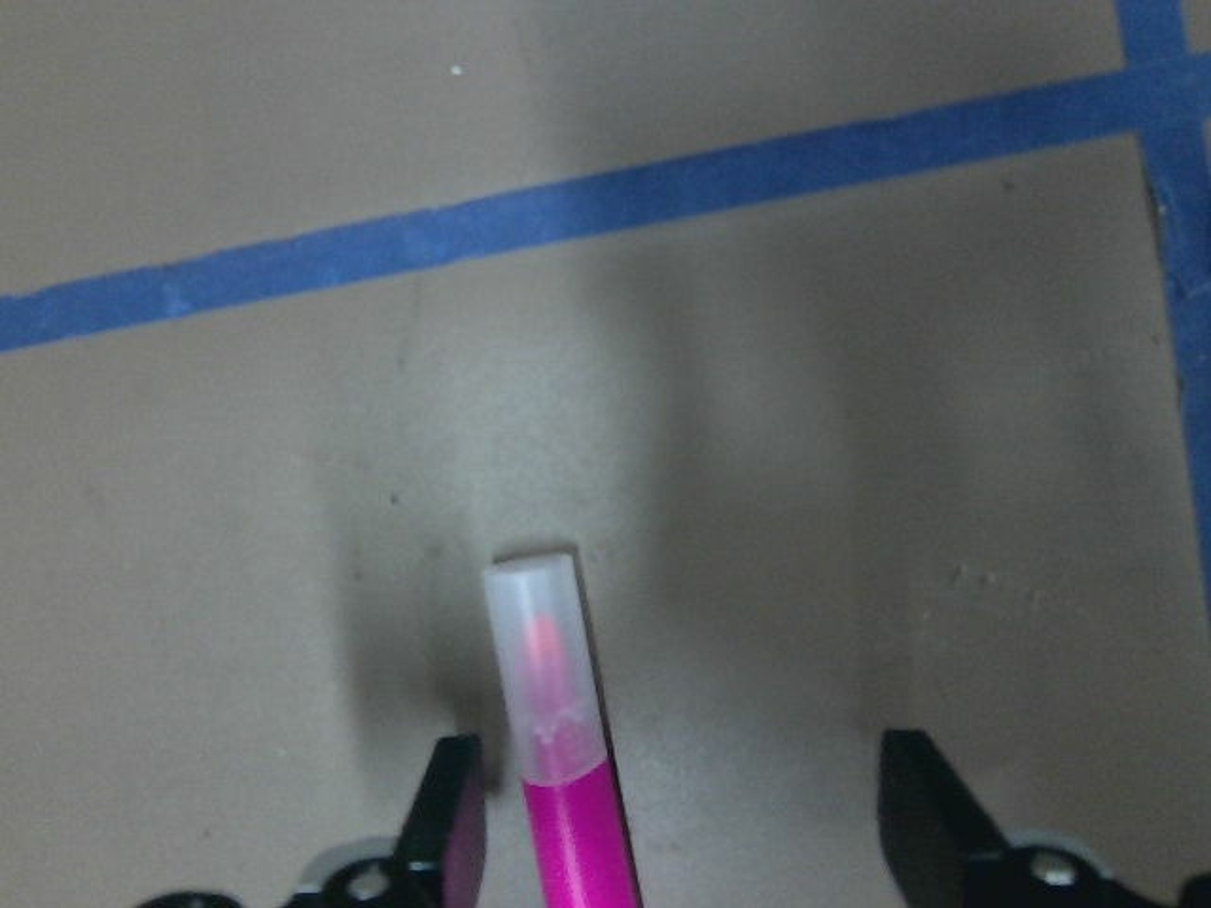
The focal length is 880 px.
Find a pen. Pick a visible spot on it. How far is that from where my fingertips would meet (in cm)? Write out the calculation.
Where the fingertips would meet: pixel (678, 772), depth ≈ 16.0 cm
Pen: pixel (574, 808), depth ≈ 14.7 cm
Ahead = object depth - fingertip depth = 14.7 - 16.0 = -1.3 cm
Right of the fingertips ≈ -1.8 cm
Down from the fingertips ≈ 0.1 cm
Straight-line distance = √(ahead² + right² + down²) = √((-1.3)² + (-1.8)² + 0.1²) = 2.2 cm
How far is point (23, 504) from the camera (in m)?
0.162
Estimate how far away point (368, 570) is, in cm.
15.8
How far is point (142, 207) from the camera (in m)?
0.156
